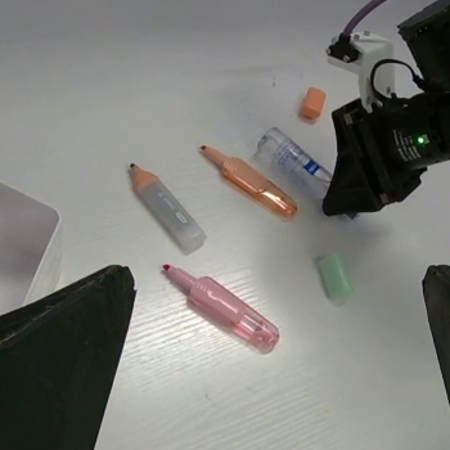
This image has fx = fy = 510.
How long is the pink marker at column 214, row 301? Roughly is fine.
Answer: About 12 centimetres
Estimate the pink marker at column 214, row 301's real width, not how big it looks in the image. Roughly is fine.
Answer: About 3 centimetres
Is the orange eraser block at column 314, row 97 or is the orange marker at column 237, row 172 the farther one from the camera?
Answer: The orange eraser block
